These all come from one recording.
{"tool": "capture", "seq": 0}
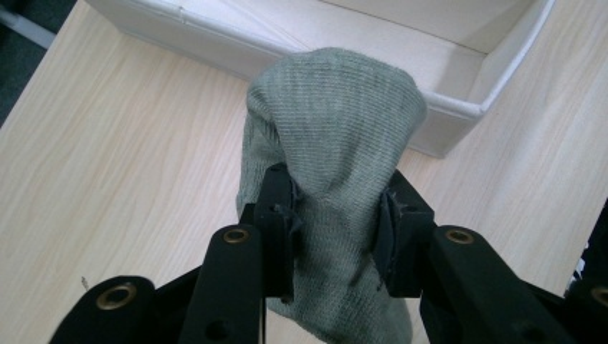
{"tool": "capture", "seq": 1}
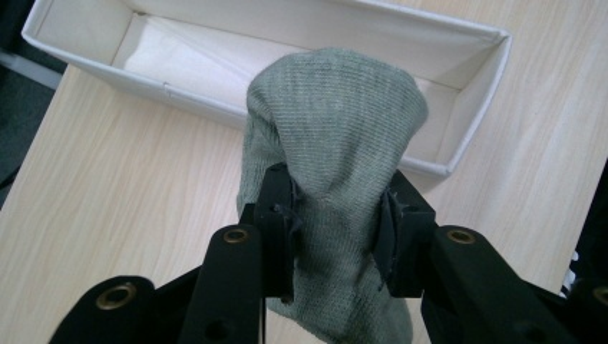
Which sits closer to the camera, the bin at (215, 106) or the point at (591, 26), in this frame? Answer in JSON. {"estimate": "bin at (215, 106)"}
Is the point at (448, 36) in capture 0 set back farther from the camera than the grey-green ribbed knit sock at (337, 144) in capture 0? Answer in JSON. {"estimate": true}
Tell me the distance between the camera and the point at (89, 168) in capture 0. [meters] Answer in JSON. {"estimate_m": 0.346}
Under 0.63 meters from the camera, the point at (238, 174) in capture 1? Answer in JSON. {"estimate": true}
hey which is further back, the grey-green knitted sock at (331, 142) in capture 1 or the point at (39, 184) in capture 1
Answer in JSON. {"estimate": "point at (39, 184) in capture 1"}
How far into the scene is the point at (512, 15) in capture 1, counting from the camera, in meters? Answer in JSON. {"estimate_m": 0.289}
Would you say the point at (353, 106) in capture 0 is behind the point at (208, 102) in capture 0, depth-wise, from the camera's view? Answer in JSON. {"estimate": false}
